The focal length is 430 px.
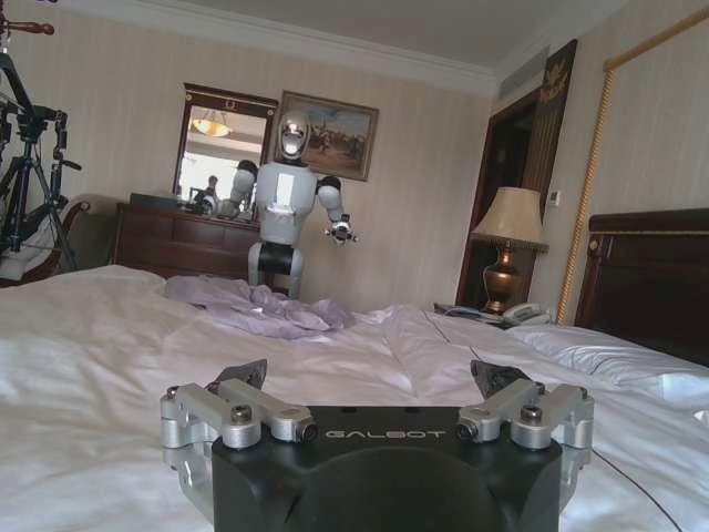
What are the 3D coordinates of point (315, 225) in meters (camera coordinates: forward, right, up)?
(3.647, -0.287, 0.368)

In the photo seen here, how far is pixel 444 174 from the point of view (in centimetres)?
371.4

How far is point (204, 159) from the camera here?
11.316 feet

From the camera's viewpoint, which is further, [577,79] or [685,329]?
[577,79]

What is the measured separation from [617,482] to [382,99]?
11.600 feet

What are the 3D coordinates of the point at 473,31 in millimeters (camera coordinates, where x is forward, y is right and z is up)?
(3113, 904, 1729)

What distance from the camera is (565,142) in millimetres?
2483

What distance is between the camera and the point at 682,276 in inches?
59.24

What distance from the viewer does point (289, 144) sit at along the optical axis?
6.463 feet

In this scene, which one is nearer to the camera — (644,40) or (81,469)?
(81,469)

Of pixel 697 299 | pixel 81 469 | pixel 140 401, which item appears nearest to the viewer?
pixel 81 469

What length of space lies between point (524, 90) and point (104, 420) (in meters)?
3.392

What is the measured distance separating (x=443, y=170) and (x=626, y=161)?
1849mm

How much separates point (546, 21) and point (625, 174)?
59.07 inches

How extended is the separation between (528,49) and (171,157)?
2.839 m

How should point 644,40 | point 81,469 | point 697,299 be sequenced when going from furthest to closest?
point 644,40 → point 697,299 → point 81,469

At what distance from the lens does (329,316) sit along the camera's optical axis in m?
1.430

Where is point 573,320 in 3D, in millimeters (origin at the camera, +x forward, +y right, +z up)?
(2150, 1122, -259)

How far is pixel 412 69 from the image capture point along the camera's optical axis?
361.1 cm

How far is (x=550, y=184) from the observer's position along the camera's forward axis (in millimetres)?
2574

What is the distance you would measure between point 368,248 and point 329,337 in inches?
100.63

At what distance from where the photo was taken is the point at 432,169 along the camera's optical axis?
12.146ft
